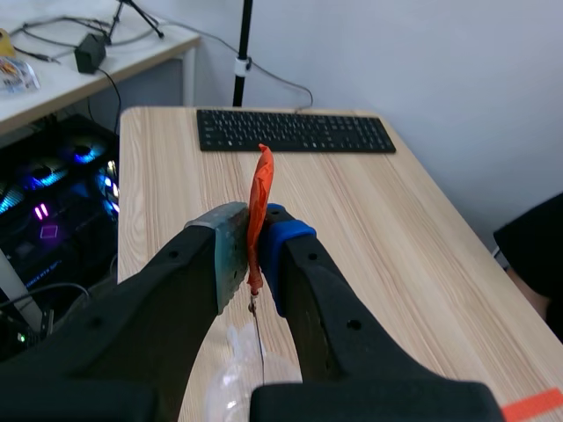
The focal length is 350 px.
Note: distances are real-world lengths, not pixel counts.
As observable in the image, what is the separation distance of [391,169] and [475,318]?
1.061ft

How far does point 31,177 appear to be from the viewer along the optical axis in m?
0.820

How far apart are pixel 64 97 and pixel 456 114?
814 mm

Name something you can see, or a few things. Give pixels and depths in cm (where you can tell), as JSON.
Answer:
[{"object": "black keyboard", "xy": [295, 132], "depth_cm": 69.9}, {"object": "clear empty beaker", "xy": [236, 374]}, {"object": "sheet", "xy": [260, 189]}]

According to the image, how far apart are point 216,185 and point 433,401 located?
0.553 metres

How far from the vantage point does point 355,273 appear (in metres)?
0.511

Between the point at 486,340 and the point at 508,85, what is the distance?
1.654 ft

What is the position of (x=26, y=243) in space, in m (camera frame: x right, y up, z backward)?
(-0.716, -0.096, -0.934)

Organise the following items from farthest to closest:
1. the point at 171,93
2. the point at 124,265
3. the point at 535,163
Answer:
1. the point at 171,93
2. the point at 535,163
3. the point at 124,265

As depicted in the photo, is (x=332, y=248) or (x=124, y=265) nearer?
(x=124, y=265)

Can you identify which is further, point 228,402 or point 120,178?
point 120,178

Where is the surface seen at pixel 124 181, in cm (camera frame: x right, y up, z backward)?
(-25.7, 4.4, -54.2)

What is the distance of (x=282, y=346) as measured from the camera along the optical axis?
1.367 ft

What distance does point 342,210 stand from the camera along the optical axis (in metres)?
0.595

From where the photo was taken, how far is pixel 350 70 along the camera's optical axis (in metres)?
0.815

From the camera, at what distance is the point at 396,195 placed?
2.138 feet

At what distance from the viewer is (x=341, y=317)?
68mm

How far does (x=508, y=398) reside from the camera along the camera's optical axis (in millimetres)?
427
